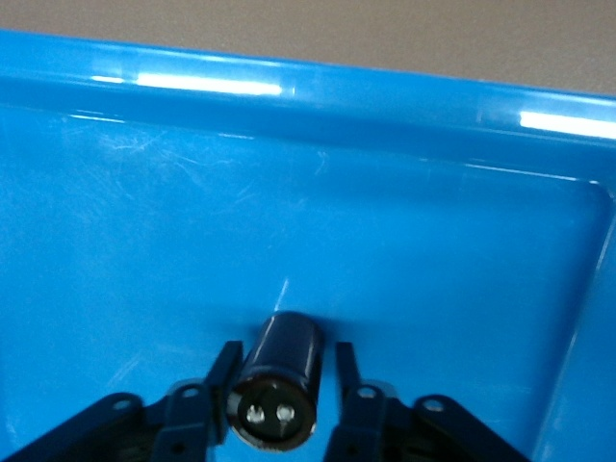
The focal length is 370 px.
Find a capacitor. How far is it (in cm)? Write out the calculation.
Pixel: (281, 371)
Edges: (237, 376), (318, 385)
Apparent span = sqrt((318 - 237)**2 + (385 - 376)**2) = 81 px
Physical span ~ 2.7 cm
Distance = focal length * physical span / apparent span = 370 * 2.7 / 81 = 12.3 cm
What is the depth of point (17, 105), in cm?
14.6
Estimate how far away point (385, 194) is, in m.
0.144
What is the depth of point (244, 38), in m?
0.135
